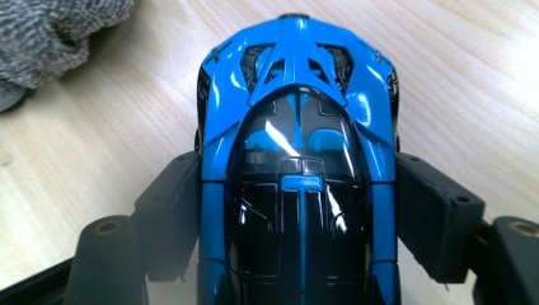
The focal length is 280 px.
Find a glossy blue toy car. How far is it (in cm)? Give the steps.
Pixel: (296, 144)
Edge pixels: (201, 160), (394, 158)
Size in pixels = √((394 − 201)² + (160 − 158)²) = 193 px
Physical size ≈ 5.6 cm
Depth = focal length × physical size / size in pixels = 280 × 5.6 / 193 = 8.1 cm
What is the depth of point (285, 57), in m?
0.08
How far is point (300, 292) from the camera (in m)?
0.07
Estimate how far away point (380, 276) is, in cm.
7.4
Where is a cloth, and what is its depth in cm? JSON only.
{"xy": [47, 27], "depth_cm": 10.5}
